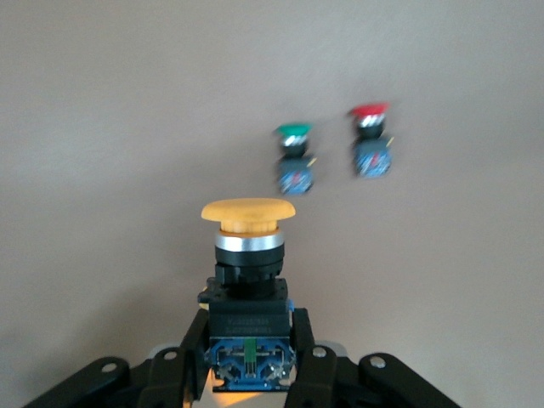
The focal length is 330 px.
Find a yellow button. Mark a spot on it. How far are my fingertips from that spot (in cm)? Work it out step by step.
Where the fingertips would meet: pixel (252, 325), depth ≈ 16.4 cm
Yellow button: pixel (240, 216), depth ≈ 13.9 cm
Ahead = object depth − fingertip depth = 13.9 − 16.4 = -2.5 cm
Right of the fingertips ≈ -0.3 cm
Down from the fingertips ≈ -5.5 cm
Straight-line distance = √(ahead² + right² + down²) = √((-2.5)² + (-0.3)² + (-5.5)²) = 6.0 cm
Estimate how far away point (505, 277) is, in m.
0.44
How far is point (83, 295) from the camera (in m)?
0.47
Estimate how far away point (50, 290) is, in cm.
47.4
